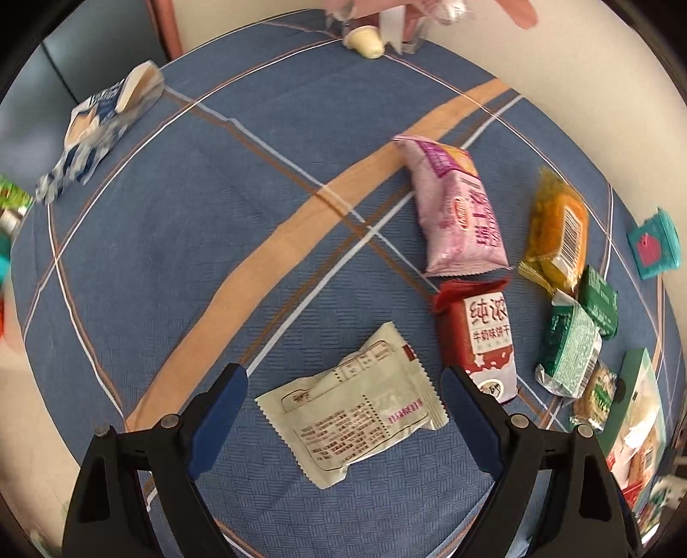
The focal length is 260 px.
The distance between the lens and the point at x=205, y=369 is 0.135 m.
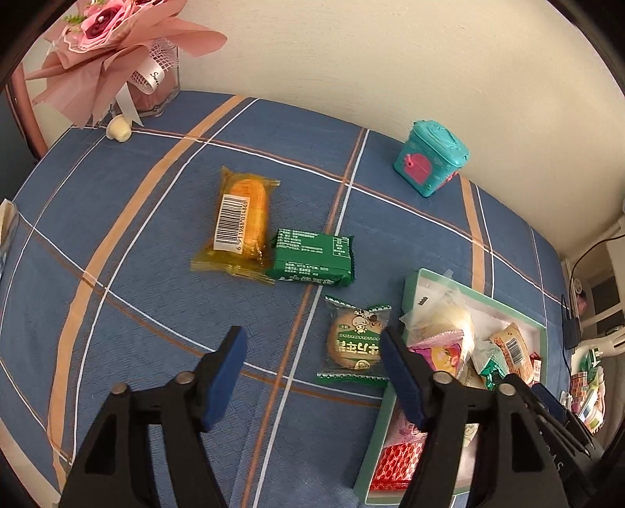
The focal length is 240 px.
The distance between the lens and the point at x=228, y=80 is 0.338 m.
